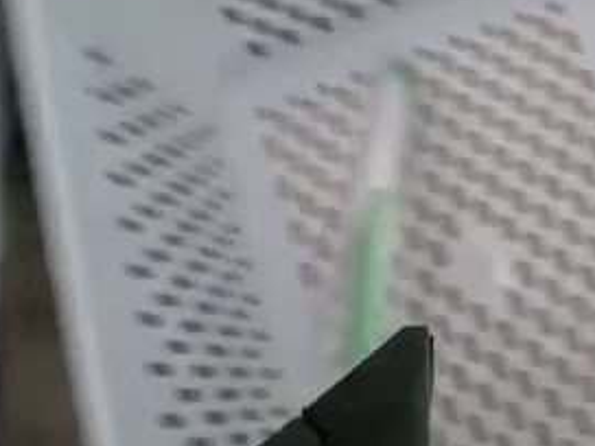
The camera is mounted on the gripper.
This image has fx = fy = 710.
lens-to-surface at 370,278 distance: 20.9 cm.
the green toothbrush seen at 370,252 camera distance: 21.1 cm.
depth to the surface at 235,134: 22.9 cm.
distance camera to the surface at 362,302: 20.8 cm.
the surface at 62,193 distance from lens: 15.2 cm.
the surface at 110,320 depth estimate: 14.6 cm.
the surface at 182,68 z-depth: 21.0 cm.
